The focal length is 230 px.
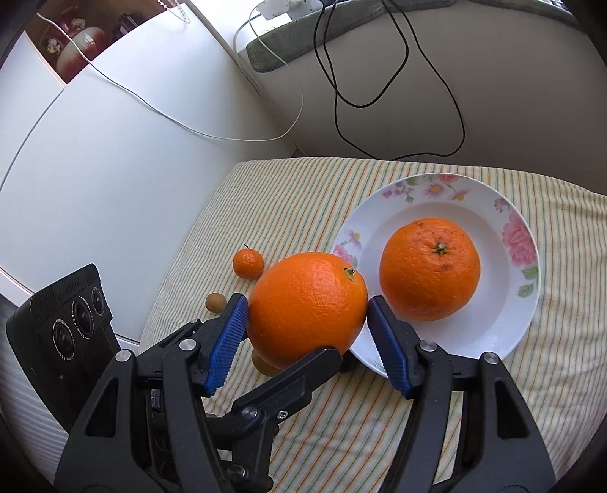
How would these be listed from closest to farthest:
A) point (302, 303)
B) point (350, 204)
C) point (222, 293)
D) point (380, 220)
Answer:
point (302, 303) → point (380, 220) → point (350, 204) → point (222, 293)

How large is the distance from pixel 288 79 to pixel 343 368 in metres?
0.490

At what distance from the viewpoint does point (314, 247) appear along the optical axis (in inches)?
9.80

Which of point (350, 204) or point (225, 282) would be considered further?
point (225, 282)

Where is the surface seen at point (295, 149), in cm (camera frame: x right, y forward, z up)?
(-2.6, 59.4, 24.0)

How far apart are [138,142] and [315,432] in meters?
0.467

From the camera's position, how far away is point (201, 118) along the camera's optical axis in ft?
1.257

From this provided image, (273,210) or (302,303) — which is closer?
(302,303)

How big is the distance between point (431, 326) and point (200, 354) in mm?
154

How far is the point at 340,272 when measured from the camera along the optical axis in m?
0.112

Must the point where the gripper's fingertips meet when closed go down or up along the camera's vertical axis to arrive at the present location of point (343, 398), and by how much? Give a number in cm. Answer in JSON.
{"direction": "down", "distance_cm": 9.1}

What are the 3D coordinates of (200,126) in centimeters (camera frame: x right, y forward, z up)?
(-20.4, 38.6, 22.0)

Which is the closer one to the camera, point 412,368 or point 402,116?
point 412,368

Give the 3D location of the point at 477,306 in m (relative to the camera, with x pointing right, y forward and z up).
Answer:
(0.130, 0.136, -0.051)

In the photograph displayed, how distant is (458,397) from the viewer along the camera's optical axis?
0.113 meters

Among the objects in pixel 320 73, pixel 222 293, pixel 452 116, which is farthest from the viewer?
pixel 320 73

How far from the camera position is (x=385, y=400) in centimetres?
13.9

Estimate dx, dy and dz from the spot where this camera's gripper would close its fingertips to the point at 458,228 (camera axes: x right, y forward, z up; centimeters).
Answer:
(10.0, 0.2, 4.3)

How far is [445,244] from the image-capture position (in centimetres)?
12.5

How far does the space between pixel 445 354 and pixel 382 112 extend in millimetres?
432

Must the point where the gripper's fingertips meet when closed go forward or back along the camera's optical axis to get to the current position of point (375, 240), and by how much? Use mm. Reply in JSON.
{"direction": "forward", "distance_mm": 72}

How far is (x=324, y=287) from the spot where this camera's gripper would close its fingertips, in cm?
3.0

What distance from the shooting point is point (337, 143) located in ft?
1.675

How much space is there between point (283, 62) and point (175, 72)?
21.1 cm

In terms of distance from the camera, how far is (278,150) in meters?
0.550

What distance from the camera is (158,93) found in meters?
0.299

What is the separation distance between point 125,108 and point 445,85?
1.746 feet
